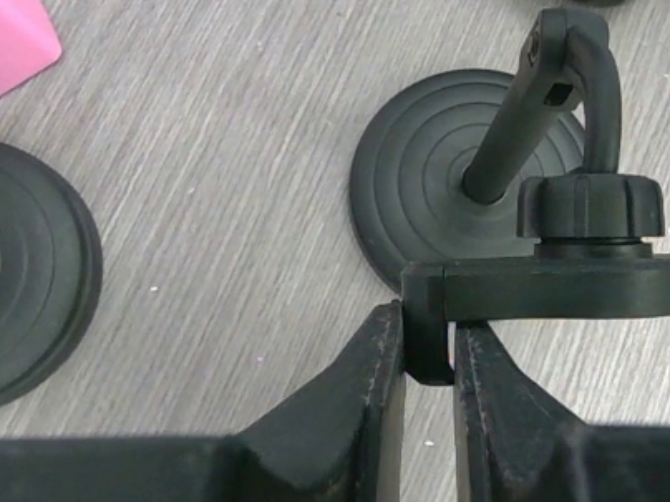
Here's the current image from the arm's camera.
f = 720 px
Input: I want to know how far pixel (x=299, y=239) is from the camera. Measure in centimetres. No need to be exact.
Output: Approximately 32 cm.
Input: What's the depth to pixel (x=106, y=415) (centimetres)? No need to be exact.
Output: Looks like 30 cm.
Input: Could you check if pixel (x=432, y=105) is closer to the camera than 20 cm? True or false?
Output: false
